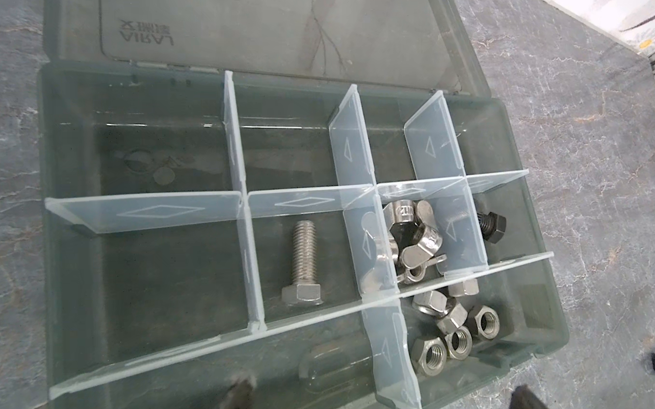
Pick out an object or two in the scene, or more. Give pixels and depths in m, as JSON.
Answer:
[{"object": "silver screw", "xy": [303, 260], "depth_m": 0.206}, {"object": "black screw", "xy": [491, 225], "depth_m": 0.256}]

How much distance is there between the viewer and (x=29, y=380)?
175mm

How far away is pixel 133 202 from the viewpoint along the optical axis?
16.1 cm

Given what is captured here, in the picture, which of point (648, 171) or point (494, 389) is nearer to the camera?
point (494, 389)

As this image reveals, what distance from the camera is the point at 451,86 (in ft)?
0.98

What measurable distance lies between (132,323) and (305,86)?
0.512 feet

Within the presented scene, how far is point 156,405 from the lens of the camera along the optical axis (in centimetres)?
18.1

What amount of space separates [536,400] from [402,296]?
0.10 meters

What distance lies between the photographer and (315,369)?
0.21 meters

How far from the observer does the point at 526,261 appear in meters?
0.21

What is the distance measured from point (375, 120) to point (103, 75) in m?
0.17

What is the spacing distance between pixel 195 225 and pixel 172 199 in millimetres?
48

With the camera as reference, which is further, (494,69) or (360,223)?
(494,69)

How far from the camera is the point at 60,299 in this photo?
0.15 m

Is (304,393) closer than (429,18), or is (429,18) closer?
(304,393)

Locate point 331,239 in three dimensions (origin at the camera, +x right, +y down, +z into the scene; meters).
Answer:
(0.005, 0.023, 0.232)

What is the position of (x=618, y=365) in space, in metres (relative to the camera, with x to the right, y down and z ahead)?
(0.309, 0.161, 0.291)

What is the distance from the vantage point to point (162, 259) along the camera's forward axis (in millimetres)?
200
